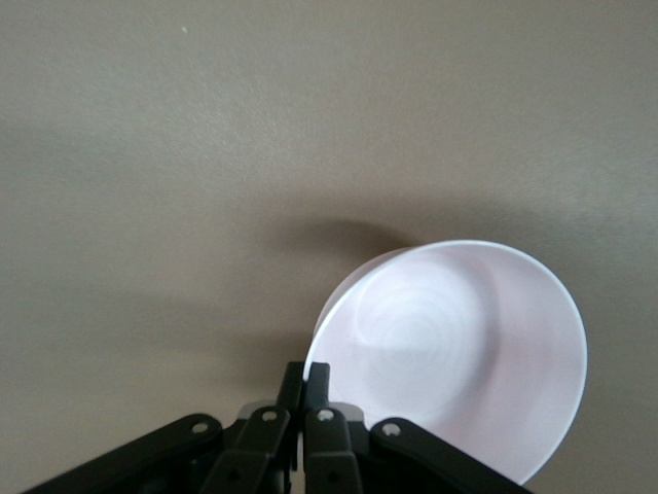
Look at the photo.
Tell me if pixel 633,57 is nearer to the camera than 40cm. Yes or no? yes
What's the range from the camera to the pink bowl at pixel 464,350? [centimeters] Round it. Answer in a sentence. The depth of the pink bowl at pixel 464,350 is 21cm.
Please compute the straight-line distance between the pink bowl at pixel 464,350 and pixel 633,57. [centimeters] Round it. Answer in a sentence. The estimated distance from pixel 633,57 to the pink bowl at pixel 464,350 is 17cm.
